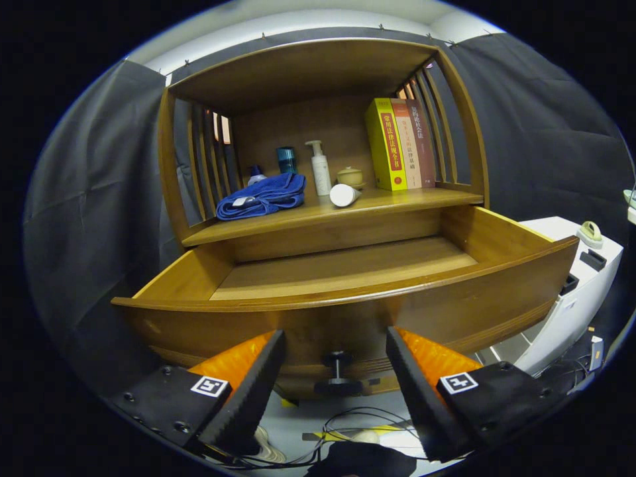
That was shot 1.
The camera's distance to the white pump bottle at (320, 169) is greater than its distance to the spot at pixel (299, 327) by forty-six centimetres.
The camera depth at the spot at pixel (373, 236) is forty-six centimetres.
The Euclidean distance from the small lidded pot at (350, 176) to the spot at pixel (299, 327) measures fifty-one centimetres.
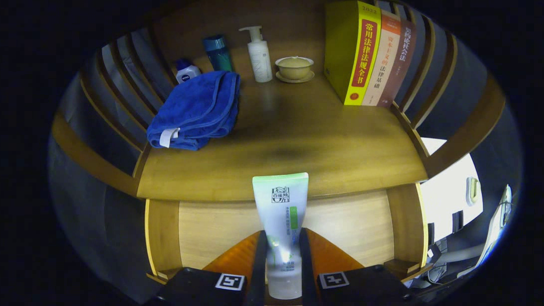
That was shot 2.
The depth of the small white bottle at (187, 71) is thirty-two centimetres.
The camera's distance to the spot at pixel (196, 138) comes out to twenty-five centimetres.
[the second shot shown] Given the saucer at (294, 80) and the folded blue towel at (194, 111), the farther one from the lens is the saucer.
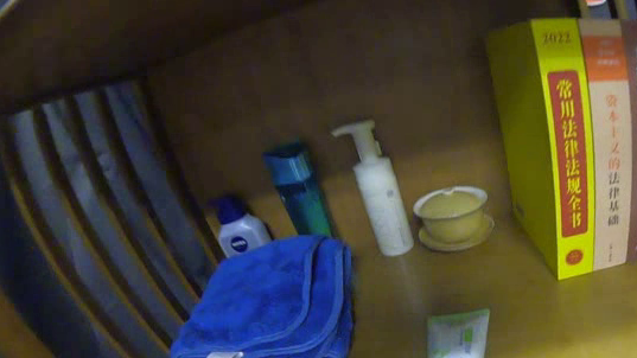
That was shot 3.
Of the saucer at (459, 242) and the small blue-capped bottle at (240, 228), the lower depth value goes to the saucer.
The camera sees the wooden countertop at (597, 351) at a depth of twenty-one centimetres.
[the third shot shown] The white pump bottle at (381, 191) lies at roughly forty-four centimetres from the camera.
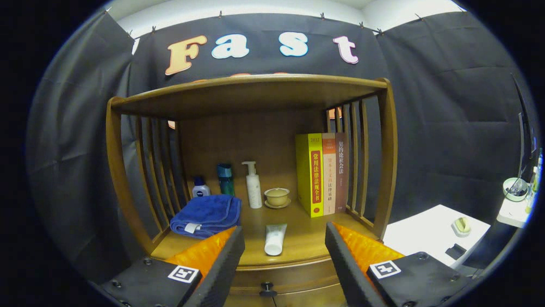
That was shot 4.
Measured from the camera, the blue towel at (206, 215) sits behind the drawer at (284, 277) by thirteen centimetres.
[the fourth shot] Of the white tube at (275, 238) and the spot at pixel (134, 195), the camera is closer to the white tube at (275, 238).
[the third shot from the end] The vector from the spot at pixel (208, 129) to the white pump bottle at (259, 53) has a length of twenty-three centimetres.
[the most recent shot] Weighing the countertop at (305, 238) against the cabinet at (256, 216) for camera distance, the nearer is the countertop.
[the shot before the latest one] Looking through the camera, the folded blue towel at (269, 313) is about thirty-two centimetres away.
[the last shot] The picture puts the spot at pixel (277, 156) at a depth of sixty-four centimetres.
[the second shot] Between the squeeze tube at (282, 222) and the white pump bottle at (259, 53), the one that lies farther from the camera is the white pump bottle.
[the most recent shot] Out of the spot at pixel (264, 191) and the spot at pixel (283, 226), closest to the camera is the spot at pixel (283, 226).
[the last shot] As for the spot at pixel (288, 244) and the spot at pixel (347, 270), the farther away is the spot at pixel (288, 244).
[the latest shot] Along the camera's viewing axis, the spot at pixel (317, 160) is forty-eight centimetres out.
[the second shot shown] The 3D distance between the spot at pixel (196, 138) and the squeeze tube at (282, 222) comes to twenty-one centimetres.
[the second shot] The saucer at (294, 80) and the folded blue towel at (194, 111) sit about twenty-three centimetres from each other.
